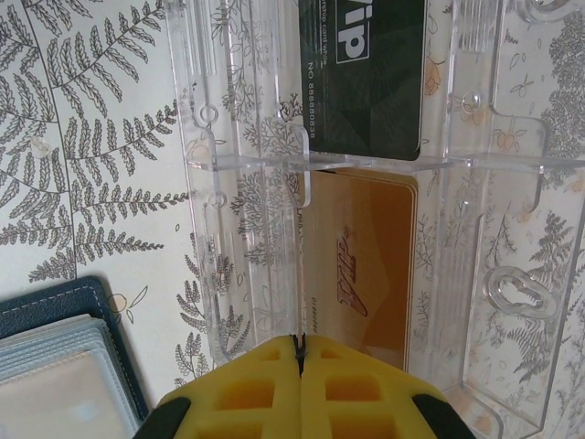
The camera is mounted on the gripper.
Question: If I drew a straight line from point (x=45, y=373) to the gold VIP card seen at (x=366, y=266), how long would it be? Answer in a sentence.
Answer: As the crow flies, point (x=45, y=373) to the gold VIP card seen at (x=366, y=266) is 127 millimetres.

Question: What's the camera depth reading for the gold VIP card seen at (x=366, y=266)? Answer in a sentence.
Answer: The depth at the gold VIP card seen at (x=366, y=266) is 118 millimetres.

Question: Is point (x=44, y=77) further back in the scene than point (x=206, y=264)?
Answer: No

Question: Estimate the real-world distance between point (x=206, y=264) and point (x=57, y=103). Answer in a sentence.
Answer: Measured in 3D, the distance from point (x=206, y=264) to point (x=57, y=103) is 85 millimetres.

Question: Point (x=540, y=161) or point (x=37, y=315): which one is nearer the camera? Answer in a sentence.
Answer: Between point (x=540, y=161) and point (x=37, y=315), the one closer to the camera is point (x=37, y=315).

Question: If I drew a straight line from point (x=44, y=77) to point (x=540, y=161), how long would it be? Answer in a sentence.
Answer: Measured in 3D, the distance from point (x=44, y=77) to point (x=540, y=161) is 288 millimetres.

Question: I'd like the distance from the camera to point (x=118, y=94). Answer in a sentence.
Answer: The range from the camera to point (x=118, y=94) is 133 millimetres.

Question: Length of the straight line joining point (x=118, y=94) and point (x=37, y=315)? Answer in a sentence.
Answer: The segment joining point (x=118, y=94) and point (x=37, y=315) has a length of 90 millimetres.

